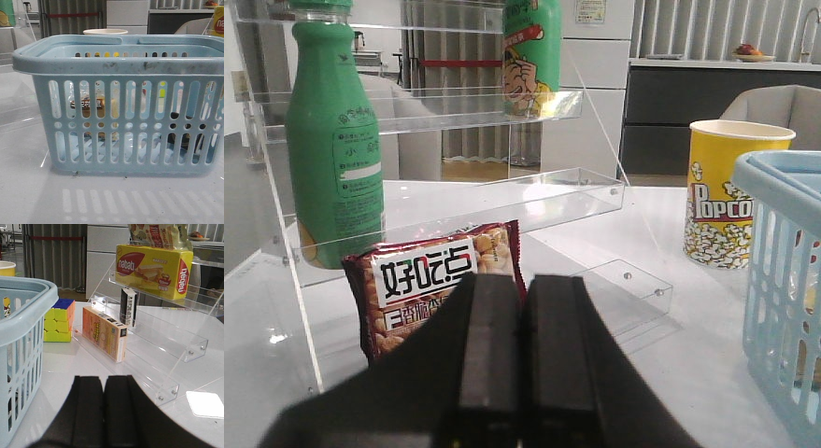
distance from camera to point (194, 358)? I need it in centimeters. Digits only.
=> 39.5
distance from camera to the orange box at (103, 333)? I need it in centimeters. Digits only.
=> 51.6
distance from camera to the basket at (3, 331)? I need it in centimeters. Digits only.
=> 19.6
distance from camera to point (137, 245)? I need it in centimeters. Digits only.
=> 53.1
distance from camera to point (120, 400)? I need it in centimeters. Digits only.
=> 9.4
distance from camera to the nabati box at (155, 268)? I need it in centimeters. Digits only.
=> 47.5
